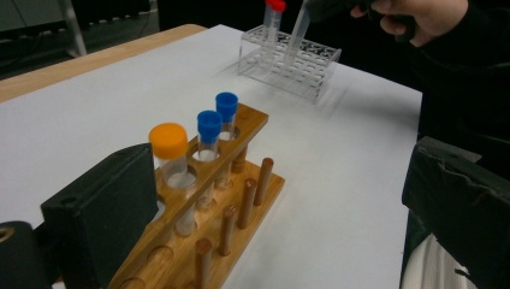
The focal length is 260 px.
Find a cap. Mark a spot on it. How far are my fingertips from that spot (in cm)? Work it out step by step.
Where the fingertips would meet: at (277, 162), depth ≈ 11.4 cm
Cap: at (167, 135), depth ≈ 14.5 cm
Ahead = object depth − fingertip depth = 14.5 − 11.4 = 3.1 cm
Right of the fingertips ≈ -5.8 cm
Down from the fingertips ≈ -1.3 cm
Total distance = √(ahead² + right² + down²) = √(3.1² + (-5.8)² + (-1.3)²) = 6.7 cm
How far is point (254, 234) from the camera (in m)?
0.245
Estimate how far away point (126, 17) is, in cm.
231.6
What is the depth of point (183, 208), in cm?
16.1
